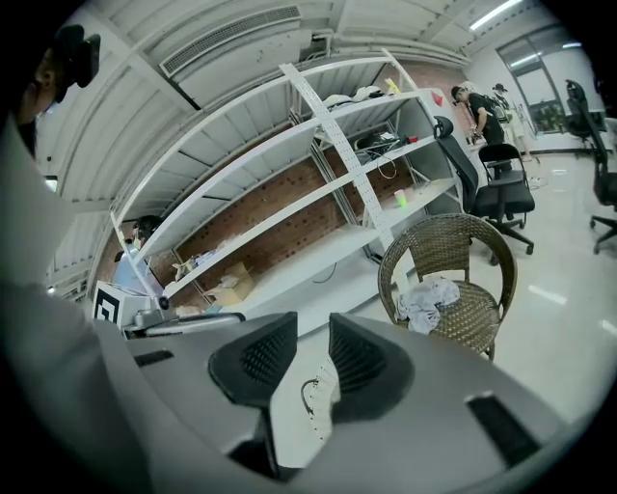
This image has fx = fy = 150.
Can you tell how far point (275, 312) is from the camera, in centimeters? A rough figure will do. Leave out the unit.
149

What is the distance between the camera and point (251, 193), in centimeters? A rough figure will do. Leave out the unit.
140

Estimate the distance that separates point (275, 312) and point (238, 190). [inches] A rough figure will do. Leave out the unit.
52

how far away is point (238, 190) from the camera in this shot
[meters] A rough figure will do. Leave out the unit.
1.25

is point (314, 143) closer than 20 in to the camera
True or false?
False

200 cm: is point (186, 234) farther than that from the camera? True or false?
False

